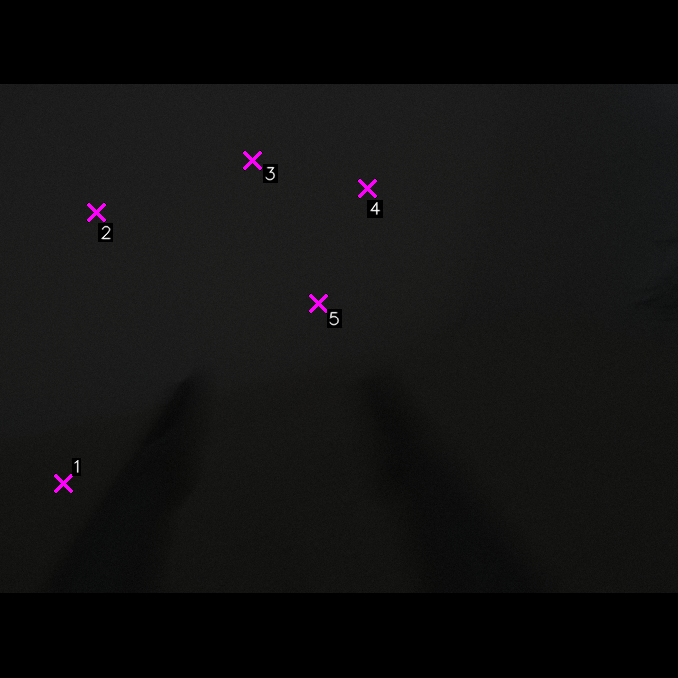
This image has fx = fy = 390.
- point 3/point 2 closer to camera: Point 2
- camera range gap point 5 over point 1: 306 millimeters
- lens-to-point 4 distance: 473 millimeters
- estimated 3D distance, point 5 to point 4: 149 millimeters
